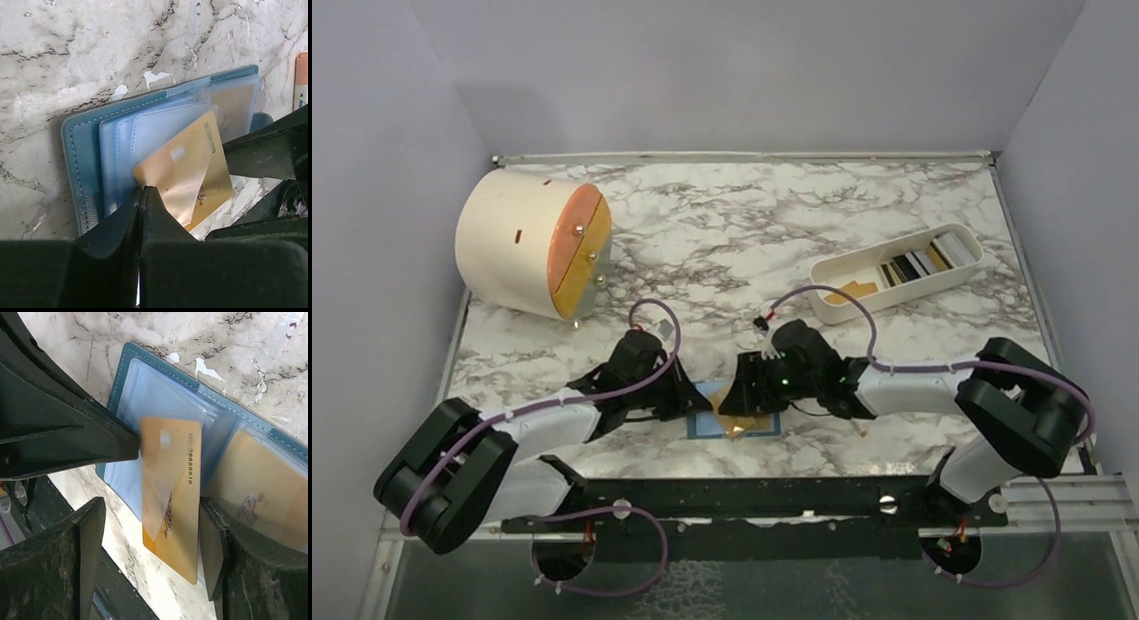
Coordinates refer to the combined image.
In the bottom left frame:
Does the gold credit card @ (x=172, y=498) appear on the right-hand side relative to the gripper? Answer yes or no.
Yes.
